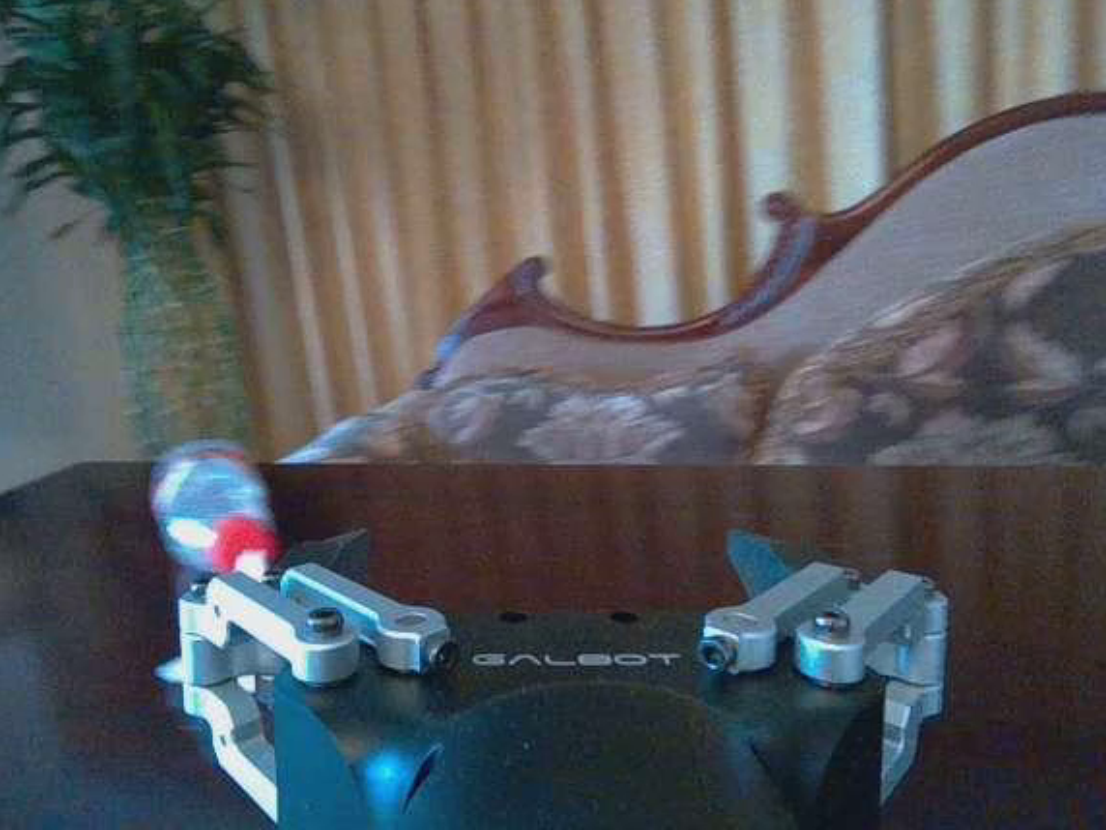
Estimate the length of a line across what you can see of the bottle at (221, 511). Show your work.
True size ≈ 6.8 cm
Endpoints: (160, 526), (267, 501)
Apparent size = sqrt((267 - 160)^2 + (526 - 501)^2) = 110 px
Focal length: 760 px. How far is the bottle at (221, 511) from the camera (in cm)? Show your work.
Depth = focal length * true size / apparent size = 760 * 6.8 / 110 = 47.0 cm
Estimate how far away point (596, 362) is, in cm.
169.2
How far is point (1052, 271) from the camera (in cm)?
118.9
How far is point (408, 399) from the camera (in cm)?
185.2
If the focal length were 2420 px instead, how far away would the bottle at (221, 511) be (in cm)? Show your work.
Depth = focal length * true size / apparent size = 2420 * 6.8 / 110 = 149.6 cm
